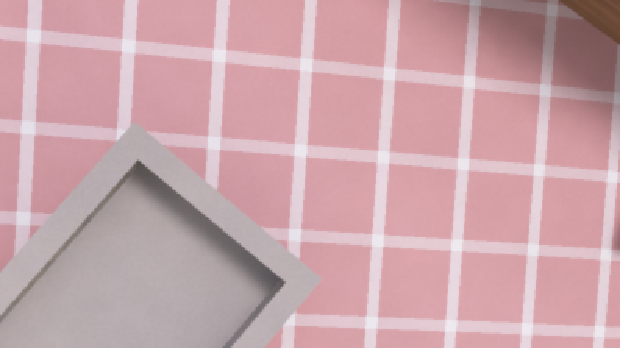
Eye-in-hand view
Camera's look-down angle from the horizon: 83 deg
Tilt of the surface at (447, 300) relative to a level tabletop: 0 deg
